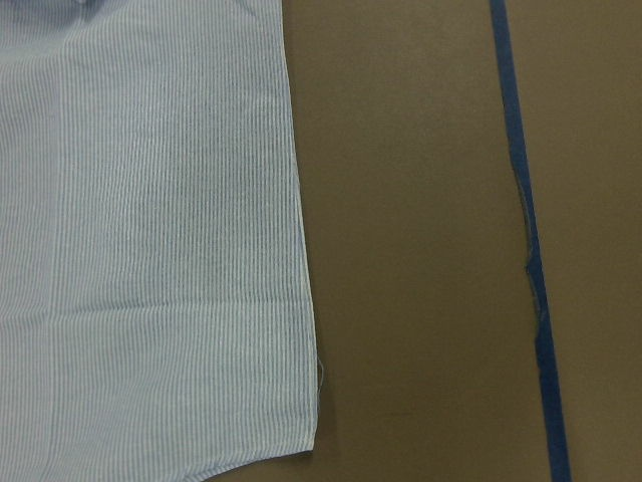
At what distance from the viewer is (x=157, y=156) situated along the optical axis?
301 millimetres

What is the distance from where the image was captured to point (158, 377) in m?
0.27

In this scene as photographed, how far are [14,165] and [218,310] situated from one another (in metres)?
0.17

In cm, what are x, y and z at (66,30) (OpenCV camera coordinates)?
(-17.9, -14.7, 32.4)

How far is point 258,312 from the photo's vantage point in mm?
274

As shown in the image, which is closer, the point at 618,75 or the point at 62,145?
the point at 618,75

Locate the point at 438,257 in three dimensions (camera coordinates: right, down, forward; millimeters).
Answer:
(68, 11, 272)

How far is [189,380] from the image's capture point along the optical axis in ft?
0.88

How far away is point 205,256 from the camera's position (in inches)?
11.23

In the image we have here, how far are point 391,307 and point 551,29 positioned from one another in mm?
203

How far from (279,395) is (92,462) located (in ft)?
0.37

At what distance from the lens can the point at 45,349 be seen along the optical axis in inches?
11.06

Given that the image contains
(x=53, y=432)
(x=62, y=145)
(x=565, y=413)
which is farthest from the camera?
(x=62, y=145)

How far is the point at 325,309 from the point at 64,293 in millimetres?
163

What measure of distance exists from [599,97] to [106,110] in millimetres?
315

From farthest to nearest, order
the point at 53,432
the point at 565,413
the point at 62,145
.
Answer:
the point at 62,145 > the point at 53,432 > the point at 565,413

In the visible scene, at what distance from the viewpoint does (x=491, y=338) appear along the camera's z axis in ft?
0.85

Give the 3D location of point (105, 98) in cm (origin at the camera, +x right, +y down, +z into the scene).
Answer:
(-14.6, -9.5, 31.4)

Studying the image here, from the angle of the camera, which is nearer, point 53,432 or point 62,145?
point 53,432

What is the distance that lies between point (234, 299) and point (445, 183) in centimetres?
14.6

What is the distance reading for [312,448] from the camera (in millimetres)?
254

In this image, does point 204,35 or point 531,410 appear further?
point 204,35

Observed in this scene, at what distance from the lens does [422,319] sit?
0.27m
